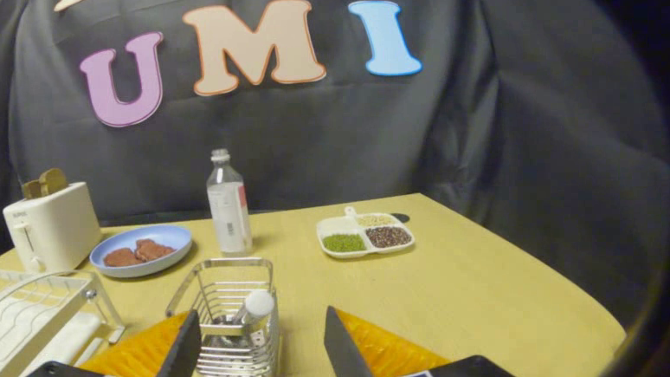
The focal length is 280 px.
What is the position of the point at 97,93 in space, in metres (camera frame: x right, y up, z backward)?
(-0.672, 0.351, -0.576)

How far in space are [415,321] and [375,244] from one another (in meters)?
0.183

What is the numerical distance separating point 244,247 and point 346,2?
0.813m

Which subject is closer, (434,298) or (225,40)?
(434,298)

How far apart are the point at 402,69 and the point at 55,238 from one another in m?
0.963

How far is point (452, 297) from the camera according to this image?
311 mm

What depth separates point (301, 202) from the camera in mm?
792

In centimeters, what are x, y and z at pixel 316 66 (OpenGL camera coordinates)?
(-3.2, 37.8, -70.5)

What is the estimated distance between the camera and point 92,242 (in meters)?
0.431

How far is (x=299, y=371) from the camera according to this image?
8.21 inches

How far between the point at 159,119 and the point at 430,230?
2.415 feet

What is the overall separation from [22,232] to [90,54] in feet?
2.208

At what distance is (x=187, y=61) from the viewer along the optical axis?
62.6 cm

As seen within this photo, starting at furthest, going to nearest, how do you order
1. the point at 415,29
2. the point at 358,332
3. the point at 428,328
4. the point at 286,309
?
the point at 415,29, the point at 286,309, the point at 428,328, the point at 358,332

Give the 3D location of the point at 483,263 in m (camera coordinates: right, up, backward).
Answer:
(0.236, -0.122, -0.382)

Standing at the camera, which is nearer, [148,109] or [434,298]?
[434,298]

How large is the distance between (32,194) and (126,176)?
347 millimetres

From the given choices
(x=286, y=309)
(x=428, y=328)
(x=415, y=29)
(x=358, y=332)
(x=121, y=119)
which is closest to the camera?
(x=358, y=332)

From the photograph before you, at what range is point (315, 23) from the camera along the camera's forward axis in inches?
26.52

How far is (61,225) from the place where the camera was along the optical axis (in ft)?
1.104

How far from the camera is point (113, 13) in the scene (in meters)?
0.516

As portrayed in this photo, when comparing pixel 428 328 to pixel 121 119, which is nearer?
pixel 428 328

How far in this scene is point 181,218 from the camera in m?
0.735
